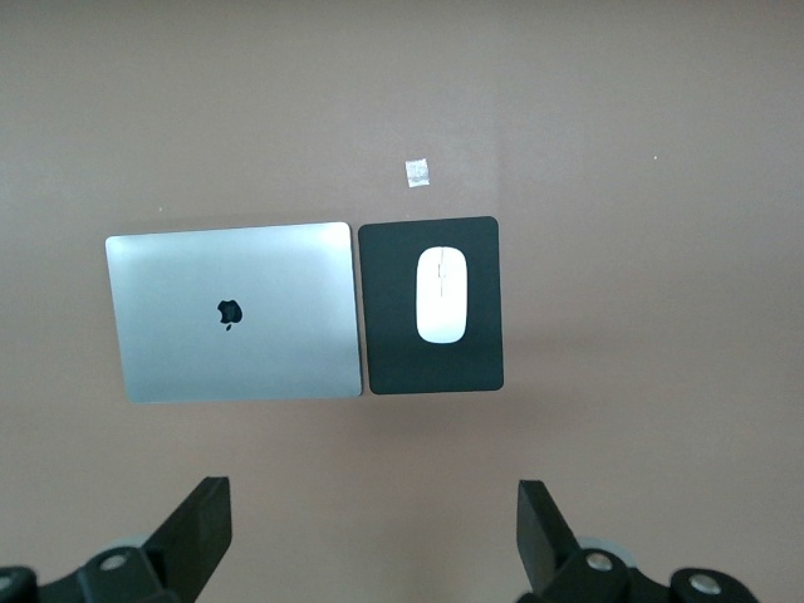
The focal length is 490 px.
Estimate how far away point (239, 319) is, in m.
0.587
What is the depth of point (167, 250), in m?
0.583
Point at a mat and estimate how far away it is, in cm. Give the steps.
Pixel: (391, 315)
Edge pixels: (427, 220), (434, 392)
Size in the image = √((434 - 427)² + (392 - 220)²) = 172 px
Real size ≈ 20.6 cm
Depth = focal length × real size / size in the image = 490 × 20.6 / 172 = 58.7 cm
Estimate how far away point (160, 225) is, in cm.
58.8
